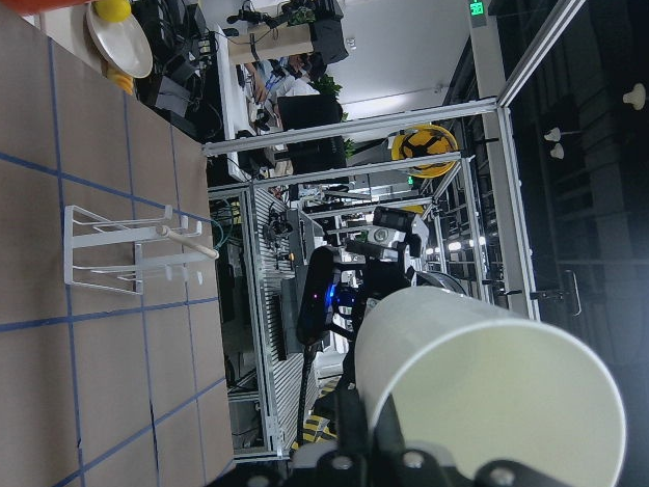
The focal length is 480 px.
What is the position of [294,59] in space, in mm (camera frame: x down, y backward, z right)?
(-964, -2533, -158)

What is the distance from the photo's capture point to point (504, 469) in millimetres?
104

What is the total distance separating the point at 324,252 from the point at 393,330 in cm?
23.5

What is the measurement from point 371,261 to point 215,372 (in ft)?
3.857

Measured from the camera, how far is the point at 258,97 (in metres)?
2.721

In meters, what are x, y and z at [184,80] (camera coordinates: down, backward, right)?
(-0.457, -1.353, -0.392)

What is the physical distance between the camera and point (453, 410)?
218mm

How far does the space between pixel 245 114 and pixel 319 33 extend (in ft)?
1.745

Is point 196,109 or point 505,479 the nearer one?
point 505,479

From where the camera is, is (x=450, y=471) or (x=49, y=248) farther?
(x=49, y=248)

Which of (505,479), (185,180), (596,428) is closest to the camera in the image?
(505,479)

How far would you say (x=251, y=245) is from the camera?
2096 millimetres

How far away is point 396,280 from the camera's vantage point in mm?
312

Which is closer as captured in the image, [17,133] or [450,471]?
[450,471]

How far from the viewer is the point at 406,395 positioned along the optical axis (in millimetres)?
222

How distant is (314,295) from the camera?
0.406 metres

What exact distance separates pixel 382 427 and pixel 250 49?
7.966 feet

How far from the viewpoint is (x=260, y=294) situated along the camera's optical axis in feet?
6.793

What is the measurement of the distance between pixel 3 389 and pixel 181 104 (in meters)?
0.939

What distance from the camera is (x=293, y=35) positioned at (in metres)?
2.272

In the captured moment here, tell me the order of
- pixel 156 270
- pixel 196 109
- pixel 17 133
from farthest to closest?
pixel 196 109
pixel 156 270
pixel 17 133

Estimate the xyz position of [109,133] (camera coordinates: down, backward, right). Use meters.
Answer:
(-0.221, -0.971, -0.432)

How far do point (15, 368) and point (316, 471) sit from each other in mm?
690
